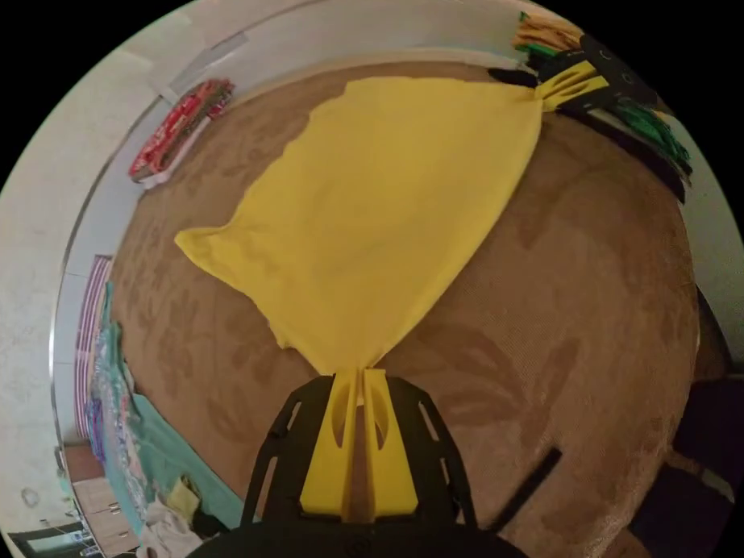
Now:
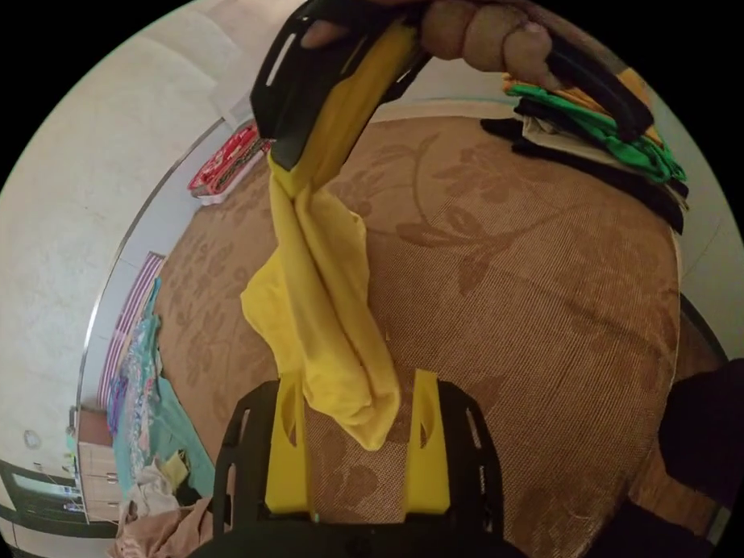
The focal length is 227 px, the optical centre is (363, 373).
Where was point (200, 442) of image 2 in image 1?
[204, 463]
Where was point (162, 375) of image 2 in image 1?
[136, 391]
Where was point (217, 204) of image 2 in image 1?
[162, 183]
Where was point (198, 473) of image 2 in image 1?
[212, 498]
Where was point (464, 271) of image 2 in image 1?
[519, 221]
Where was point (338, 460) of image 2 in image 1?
hidden
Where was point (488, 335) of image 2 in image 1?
[557, 295]
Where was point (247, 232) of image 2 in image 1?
[207, 199]
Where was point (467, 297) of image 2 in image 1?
[529, 251]
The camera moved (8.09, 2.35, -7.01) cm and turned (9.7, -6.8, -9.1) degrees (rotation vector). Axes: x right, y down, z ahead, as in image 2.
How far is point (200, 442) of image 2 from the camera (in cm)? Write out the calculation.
Same point in image 1: (204, 463)
Lens distortion: too large to triangulate
Depth ≈ 40.2 cm
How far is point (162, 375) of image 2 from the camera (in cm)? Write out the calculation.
Same point in image 1: (136, 391)
Lens distortion: too large to triangulate
Depth ≈ 57.1 cm
